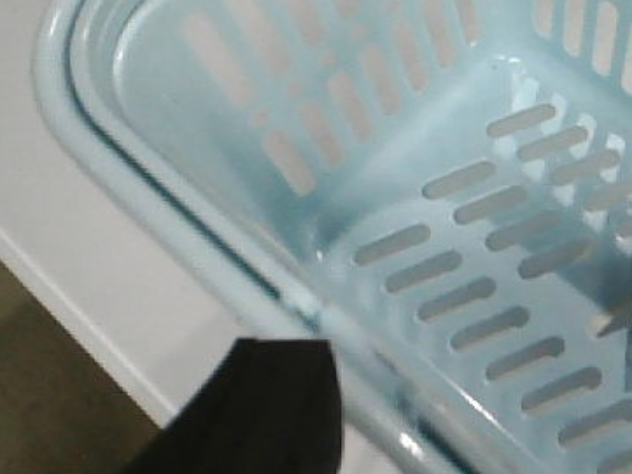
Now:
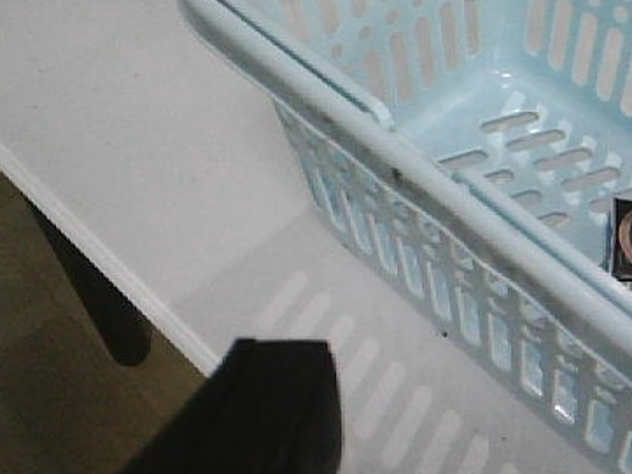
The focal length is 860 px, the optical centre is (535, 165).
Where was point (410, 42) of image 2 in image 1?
[389, 52]
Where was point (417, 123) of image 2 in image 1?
[411, 131]
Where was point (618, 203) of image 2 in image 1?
out of view
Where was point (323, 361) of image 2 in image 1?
on the gripper
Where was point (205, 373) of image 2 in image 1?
hidden
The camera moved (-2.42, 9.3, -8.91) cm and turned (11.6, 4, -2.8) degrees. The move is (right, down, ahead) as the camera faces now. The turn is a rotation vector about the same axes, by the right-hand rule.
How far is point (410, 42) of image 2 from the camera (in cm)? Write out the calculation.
In image 1: (389, 52)
Lens distortion: small
Corrected for the turn = (389, 52) rotated by (-11.6, -4, 2.8) degrees = (329, 218)
Disparity in y = 218 - 42 = 176 px
Pixels from centre = 218 - 165 = 53 px
Depth = (focal length · move down - pixels from centre · move ahead) / disparity = (860 · 9.3 - 53 · (-8.91)) / 176 = (7998 - (-472.23)) / 176 = 8470.23 / 176 = 48.1 cm
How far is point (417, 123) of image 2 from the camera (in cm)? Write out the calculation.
In image 1: (411, 131)
Lens distortion: small
Corrected for the turn = (411, 131) rotated by (-11.6, -4, 2.8) degrees = (344, 299)
Disparity in y = 299 - 123 = 176 px
Pixels from centre = 299 - 165 = 134 px
Depth = (focal length · move down - pixels from centre · move ahead) / disparity = (860 · 9.3 - 134 · (-8.91)) / 176 = (7998 - (-1193.94)) / 176 = 9191.94 / 176 = 52.2 cm
